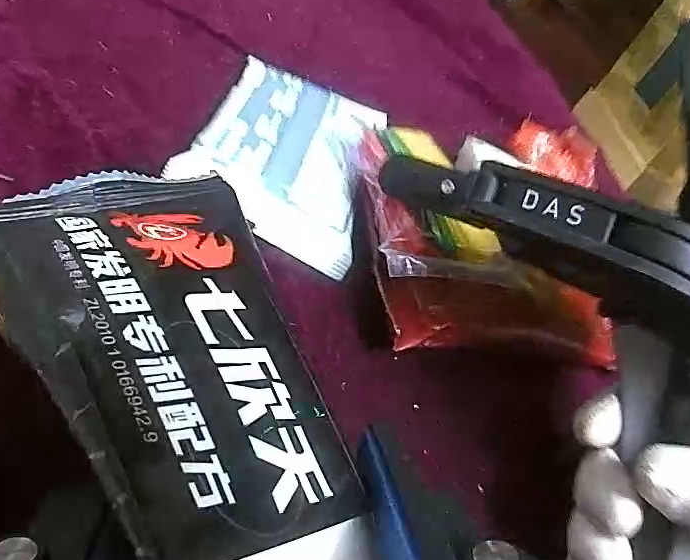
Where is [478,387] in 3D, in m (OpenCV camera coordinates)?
(0.060, 0.047, 0.266)

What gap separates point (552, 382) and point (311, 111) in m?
0.18

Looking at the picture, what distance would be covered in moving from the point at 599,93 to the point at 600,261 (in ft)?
7.54

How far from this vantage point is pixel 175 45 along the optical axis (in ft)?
1.05

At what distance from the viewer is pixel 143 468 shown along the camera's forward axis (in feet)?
0.27

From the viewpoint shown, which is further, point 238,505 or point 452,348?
point 452,348

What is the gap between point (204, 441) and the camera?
9.0 centimetres

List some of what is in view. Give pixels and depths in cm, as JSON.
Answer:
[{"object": "worktop", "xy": [82, 37], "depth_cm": 28.4}]

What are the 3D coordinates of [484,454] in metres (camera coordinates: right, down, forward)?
(0.059, 0.072, 0.244)

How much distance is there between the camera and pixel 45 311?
0.306 feet

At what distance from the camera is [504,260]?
10.74 inches

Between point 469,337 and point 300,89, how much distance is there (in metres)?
0.15

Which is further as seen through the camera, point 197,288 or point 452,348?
point 452,348

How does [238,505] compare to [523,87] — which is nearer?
[238,505]

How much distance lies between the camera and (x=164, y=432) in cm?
8.8

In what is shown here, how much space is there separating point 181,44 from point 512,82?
0.32 meters

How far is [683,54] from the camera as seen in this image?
0.18m

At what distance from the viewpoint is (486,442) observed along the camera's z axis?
249 mm
